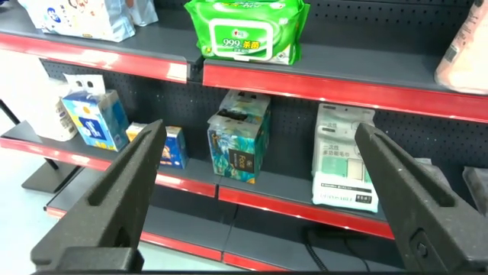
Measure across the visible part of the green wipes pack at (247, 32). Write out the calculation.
Actual size ≈ 19.0 cm
Edges: (196, 32), (301, 32)
Size in the image = 301 − 196 = 105 px
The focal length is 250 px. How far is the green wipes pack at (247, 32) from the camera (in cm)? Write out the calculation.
Distance from the camera = focal length × actual size ÷ size in the image = 250 × 19.0 ÷ 105 = 45.2 cm
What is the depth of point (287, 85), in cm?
45.6
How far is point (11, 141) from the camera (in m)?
0.88
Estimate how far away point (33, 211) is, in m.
1.23
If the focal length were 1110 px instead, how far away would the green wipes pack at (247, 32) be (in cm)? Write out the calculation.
Distance from the camera = focal length × actual size ÷ size in the image = 1110 × 19.0 ÷ 105 = 200.9 cm
